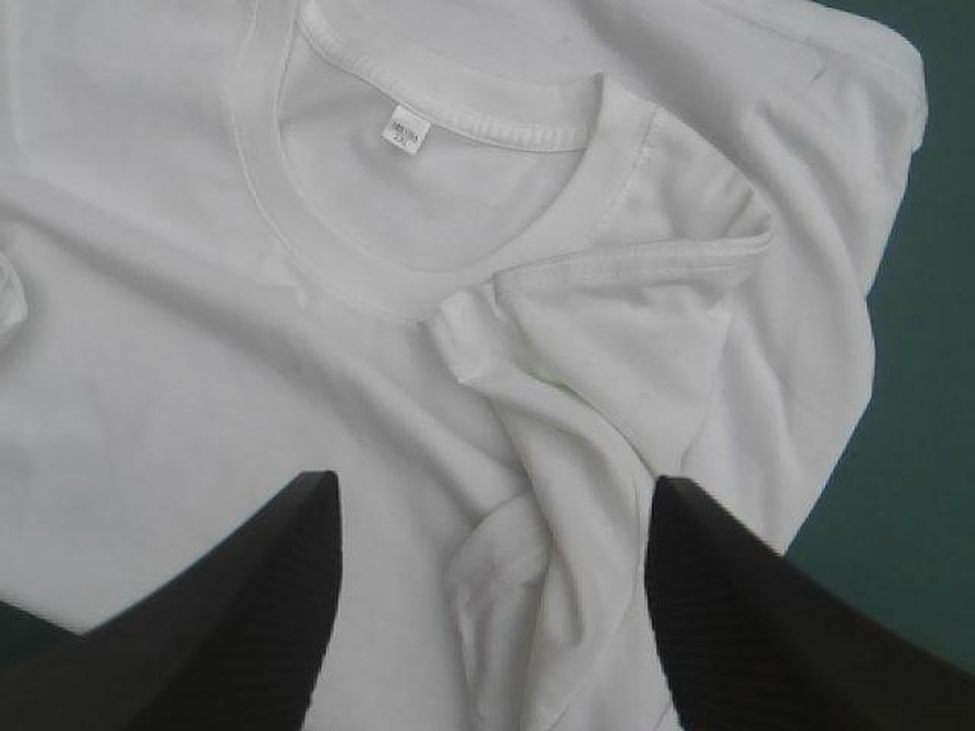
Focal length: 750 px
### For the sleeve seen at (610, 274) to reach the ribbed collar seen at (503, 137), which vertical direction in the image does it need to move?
Up.

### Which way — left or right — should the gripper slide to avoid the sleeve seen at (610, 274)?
Left.

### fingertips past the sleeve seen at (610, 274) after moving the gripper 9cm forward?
No.

